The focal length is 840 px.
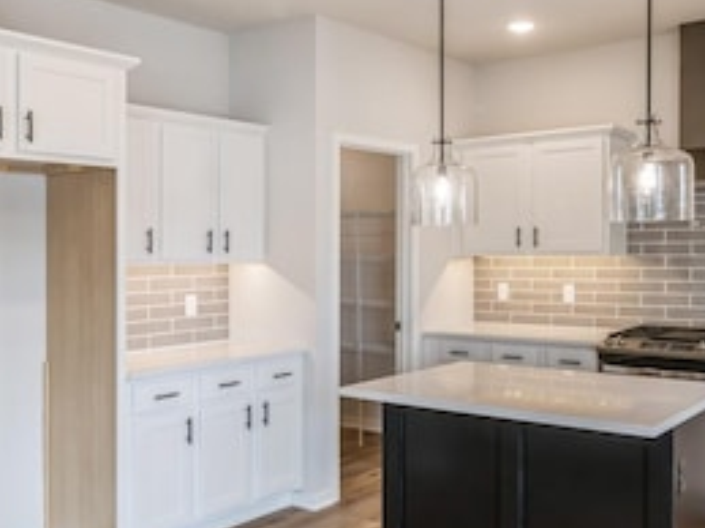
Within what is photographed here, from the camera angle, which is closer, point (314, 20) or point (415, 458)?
point (415, 458)

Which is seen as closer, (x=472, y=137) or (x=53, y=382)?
(x=53, y=382)

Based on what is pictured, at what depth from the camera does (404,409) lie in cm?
338

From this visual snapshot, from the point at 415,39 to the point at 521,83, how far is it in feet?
3.11

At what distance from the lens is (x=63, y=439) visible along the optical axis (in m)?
4.08

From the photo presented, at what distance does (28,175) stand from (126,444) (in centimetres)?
135

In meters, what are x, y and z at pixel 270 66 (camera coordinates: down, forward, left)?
(-1.13, 4.86, 0.46)

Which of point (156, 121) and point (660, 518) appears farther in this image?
point (156, 121)

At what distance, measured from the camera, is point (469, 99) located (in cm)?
590

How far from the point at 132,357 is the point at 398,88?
228 centimetres

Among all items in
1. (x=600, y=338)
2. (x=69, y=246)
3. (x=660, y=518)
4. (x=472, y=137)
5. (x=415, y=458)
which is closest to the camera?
(x=660, y=518)

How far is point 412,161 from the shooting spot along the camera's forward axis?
5325mm

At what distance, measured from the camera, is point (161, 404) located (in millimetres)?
3969

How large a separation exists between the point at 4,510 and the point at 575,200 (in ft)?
11.4

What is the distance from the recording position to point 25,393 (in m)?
4.12

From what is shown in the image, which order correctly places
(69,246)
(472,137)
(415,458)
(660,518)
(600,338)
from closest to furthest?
(660,518) < (415,458) < (69,246) < (600,338) < (472,137)

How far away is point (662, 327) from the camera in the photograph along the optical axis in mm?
4759

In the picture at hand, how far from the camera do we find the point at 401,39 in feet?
17.0

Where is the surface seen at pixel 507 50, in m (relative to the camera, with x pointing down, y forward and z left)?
(-1.40, 5.46, -1.03)

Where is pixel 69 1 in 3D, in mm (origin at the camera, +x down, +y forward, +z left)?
(-1312, 4309, 1403)

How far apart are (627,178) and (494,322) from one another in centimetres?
302

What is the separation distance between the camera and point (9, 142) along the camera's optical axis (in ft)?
11.0

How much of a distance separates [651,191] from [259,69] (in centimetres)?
276
